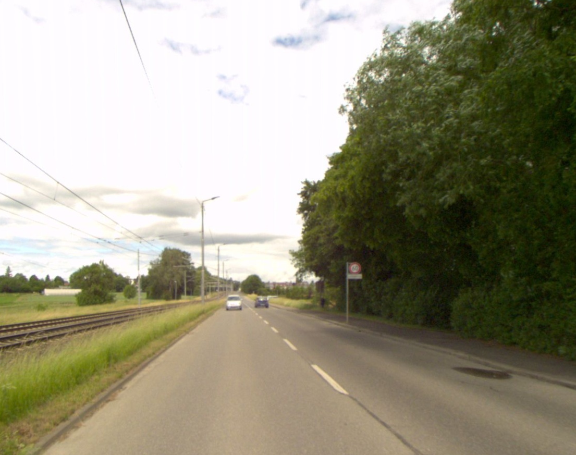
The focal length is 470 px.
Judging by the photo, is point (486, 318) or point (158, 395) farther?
point (486, 318)

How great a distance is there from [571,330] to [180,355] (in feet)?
31.5

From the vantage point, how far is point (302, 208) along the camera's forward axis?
1630 inches

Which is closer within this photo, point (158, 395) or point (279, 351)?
point (158, 395)

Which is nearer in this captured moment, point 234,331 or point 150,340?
point 150,340

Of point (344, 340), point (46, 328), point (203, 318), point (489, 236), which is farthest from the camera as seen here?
point (203, 318)

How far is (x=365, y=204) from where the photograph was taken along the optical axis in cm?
1651

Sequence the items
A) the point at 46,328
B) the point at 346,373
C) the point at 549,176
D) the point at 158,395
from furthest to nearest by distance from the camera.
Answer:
the point at 46,328, the point at 549,176, the point at 346,373, the point at 158,395

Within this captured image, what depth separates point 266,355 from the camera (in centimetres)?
1255

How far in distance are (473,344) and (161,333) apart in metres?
10.0

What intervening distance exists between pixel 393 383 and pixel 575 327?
546 cm

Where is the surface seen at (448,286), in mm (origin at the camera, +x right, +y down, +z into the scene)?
(7287, 2886, 22992)

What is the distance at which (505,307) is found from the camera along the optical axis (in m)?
14.0

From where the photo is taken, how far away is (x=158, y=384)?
851 centimetres

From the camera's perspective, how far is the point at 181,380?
353 inches

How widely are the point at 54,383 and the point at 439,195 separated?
11.8 metres

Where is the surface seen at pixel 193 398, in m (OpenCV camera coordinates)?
(-1.58, 2.80, 7.32)

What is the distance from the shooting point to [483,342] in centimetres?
1496

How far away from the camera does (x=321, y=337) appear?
688 inches

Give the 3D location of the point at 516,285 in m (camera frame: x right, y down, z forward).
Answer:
(6.17, 1.69, 13.79)

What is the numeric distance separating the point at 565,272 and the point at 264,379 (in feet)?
27.6

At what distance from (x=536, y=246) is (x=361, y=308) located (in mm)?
24077

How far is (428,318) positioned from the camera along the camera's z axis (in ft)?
73.9
